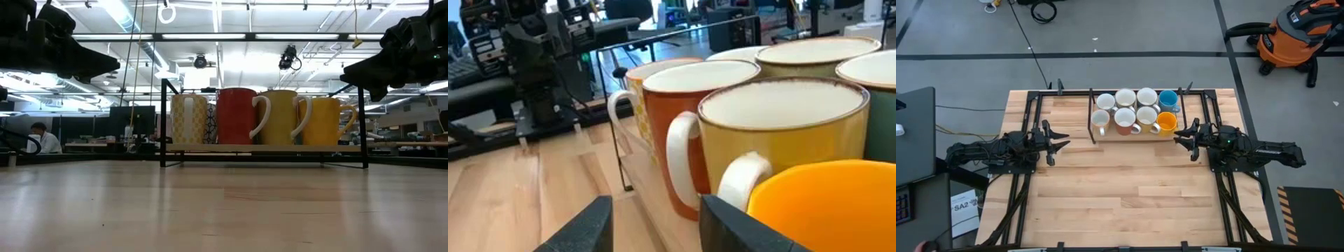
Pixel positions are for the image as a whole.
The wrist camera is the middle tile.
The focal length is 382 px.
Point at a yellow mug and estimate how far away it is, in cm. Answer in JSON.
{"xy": [781, 131], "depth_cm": 19.4}
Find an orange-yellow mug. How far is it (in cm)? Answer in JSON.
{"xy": [887, 218], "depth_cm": 18.2}
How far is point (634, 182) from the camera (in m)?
0.419
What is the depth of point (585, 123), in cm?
76.4
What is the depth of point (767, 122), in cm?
20.5
